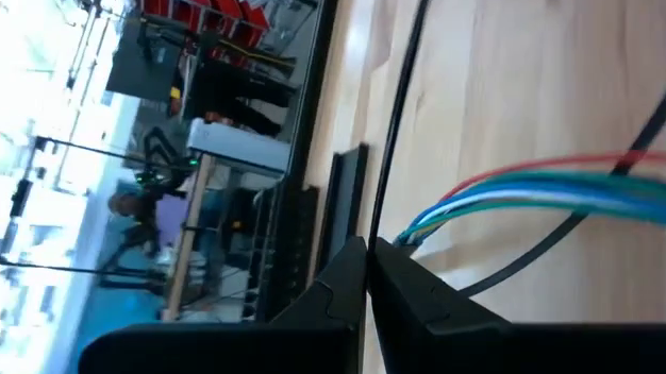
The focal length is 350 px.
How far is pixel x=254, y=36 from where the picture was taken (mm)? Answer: Somewhere near 3200 mm.
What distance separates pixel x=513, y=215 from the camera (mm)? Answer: Around 166 mm.
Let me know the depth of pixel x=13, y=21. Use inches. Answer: Somewhere near 117.3 in.
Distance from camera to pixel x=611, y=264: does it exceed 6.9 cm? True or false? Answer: true
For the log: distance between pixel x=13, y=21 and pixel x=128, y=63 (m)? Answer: It comes to 1.470 m.
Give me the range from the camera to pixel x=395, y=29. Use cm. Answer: The depth is 30.9 cm.
